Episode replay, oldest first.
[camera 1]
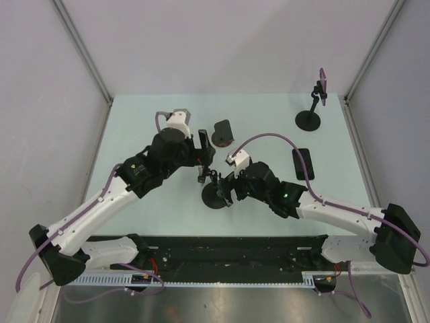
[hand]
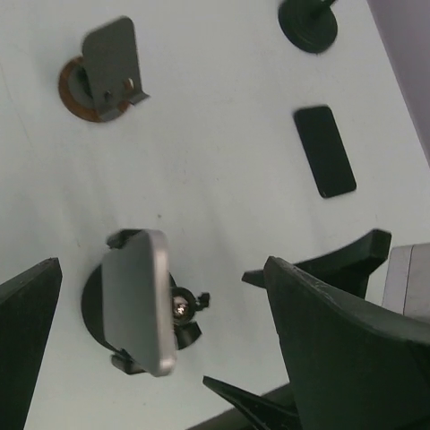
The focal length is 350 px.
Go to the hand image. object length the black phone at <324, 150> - 14.5 cm
